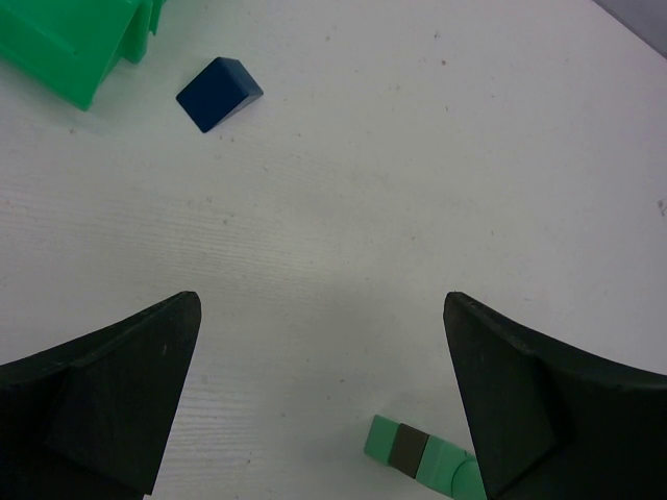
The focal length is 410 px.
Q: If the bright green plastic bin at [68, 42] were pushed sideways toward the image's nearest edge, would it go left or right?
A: Left.
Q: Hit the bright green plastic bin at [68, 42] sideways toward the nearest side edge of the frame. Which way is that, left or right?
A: Left.
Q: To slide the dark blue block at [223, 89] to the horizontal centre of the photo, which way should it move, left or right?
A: Right.
